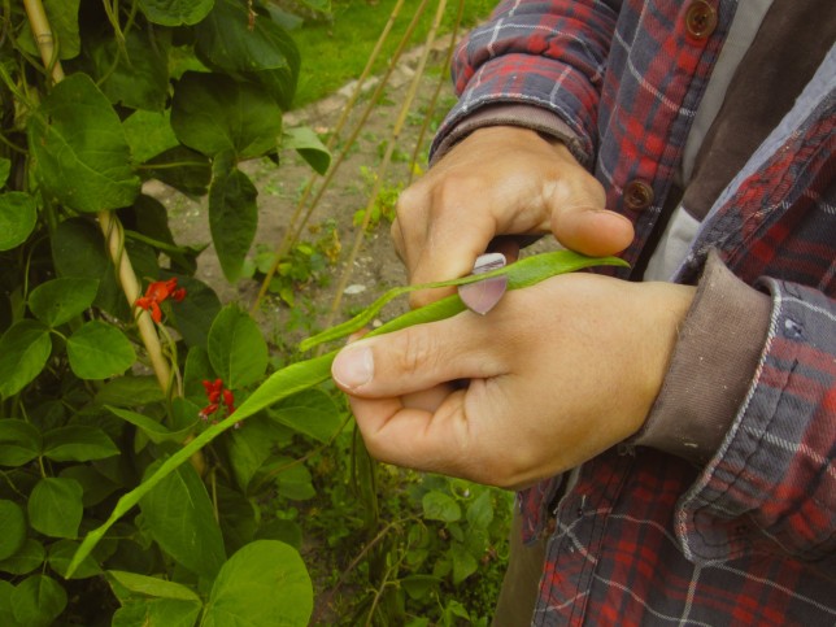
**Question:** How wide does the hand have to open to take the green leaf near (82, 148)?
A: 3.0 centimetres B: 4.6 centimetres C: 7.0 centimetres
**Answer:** C

